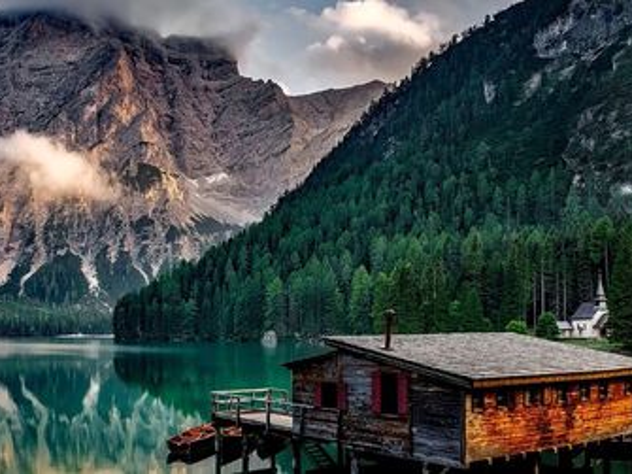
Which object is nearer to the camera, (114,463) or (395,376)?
(395,376)

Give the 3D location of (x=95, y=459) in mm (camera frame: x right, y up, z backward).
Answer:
(-14025, -14185, -56320)

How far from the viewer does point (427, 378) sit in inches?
1467

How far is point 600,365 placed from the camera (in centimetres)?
4363

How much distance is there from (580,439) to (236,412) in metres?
16.9

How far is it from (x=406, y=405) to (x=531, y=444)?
560cm

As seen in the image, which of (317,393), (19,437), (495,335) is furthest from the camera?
(19,437)

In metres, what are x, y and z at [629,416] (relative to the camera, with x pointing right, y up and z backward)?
(15.25, -8.79, -46.05)

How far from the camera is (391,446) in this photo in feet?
127

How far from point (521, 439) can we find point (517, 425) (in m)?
0.64

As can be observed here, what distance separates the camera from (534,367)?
130 ft

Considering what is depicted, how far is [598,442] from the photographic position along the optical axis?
43.9 meters

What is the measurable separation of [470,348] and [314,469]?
10846 millimetres

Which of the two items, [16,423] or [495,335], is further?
[16,423]

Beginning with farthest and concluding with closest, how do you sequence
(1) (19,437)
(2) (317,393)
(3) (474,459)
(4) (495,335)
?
1. (1) (19,437)
2. (4) (495,335)
3. (2) (317,393)
4. (3) (474,459)

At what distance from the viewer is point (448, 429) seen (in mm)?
36356

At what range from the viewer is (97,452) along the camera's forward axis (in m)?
59.6

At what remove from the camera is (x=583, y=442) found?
41.9 meters

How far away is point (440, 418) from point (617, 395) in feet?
41.8

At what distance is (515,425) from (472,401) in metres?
3.27

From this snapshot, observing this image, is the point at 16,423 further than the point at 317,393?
Yes

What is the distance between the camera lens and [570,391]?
41.4 metres

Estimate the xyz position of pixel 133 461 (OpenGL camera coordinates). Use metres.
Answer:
(-11.27, -13.86, -54.82)
